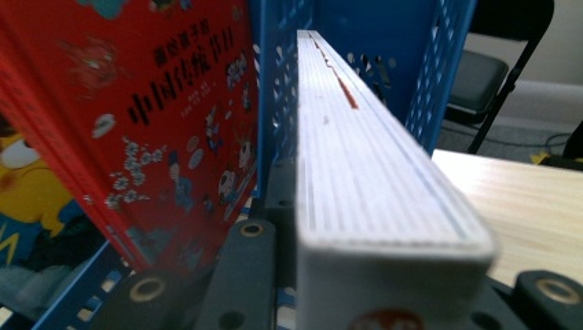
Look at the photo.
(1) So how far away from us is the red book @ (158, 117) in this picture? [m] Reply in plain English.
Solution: Around 0.166 metres.
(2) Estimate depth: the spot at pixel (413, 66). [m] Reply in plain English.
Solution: Approximately 0.226 metres.
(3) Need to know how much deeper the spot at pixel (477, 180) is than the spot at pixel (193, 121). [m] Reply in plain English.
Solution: 0.136 metres farther.
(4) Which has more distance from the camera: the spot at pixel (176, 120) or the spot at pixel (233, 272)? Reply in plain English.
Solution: The spot at pixel (176, 120) is further away.
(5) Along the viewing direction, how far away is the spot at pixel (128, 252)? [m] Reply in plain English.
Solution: It's about 0.181 metres away.
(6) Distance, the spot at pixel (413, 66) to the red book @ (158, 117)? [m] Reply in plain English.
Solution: My estimate is 0.183 metres.
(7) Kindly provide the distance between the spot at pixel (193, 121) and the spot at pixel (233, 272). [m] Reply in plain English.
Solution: Looks like 0.149 metres.
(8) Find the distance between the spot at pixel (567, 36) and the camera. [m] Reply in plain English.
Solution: Around 1.438 metres.
